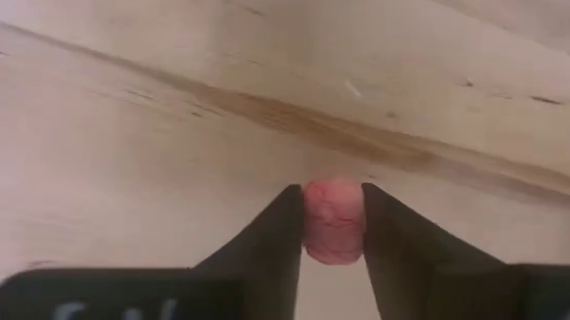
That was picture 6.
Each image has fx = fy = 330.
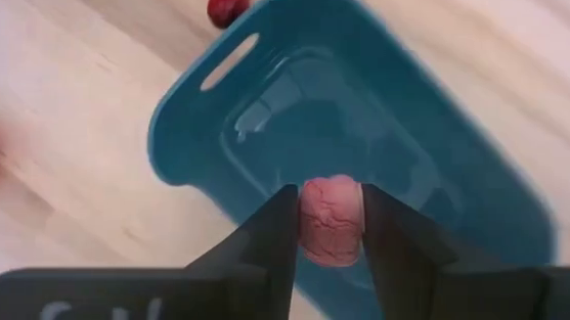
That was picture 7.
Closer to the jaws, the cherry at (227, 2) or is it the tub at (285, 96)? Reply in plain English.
The tub — that one's closer.
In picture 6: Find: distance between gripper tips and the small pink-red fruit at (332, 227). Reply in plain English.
I'd put it at 1.6 cm.
